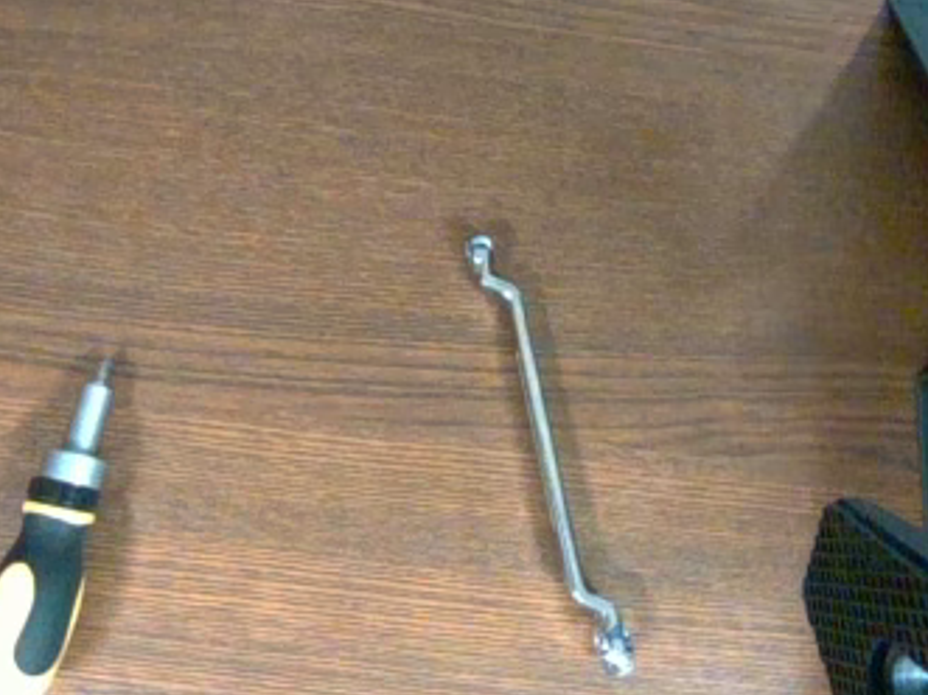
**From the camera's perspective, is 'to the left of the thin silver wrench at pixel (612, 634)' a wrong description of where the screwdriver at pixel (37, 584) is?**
no

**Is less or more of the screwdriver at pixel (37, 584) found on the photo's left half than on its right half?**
more

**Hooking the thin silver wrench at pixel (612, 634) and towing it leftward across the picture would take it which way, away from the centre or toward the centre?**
toward the centre

